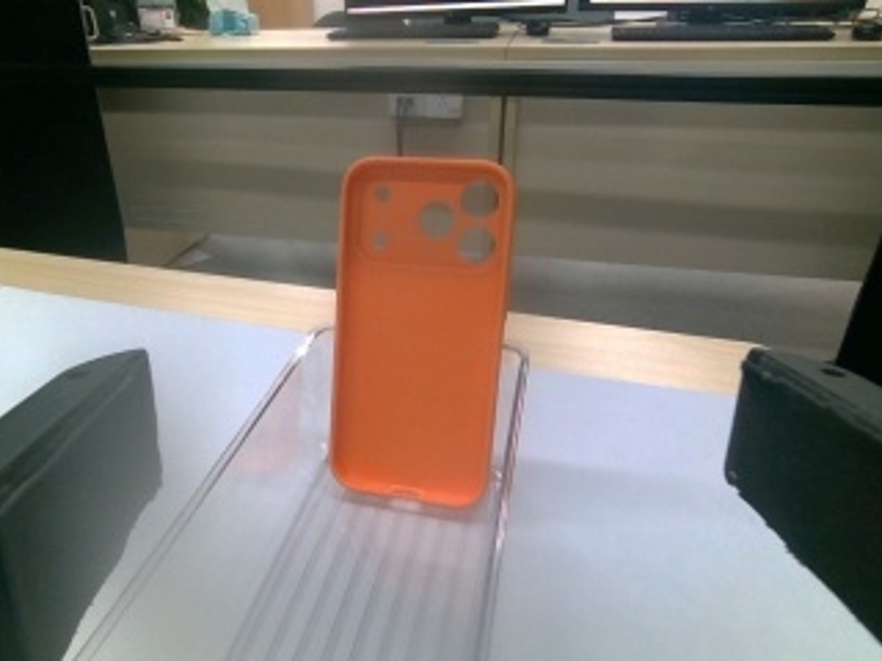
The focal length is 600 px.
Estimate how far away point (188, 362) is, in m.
0.393
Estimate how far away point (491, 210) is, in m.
0.256
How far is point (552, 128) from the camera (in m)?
1.328
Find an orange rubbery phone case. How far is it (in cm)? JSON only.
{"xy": [425, 207], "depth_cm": 26.3}
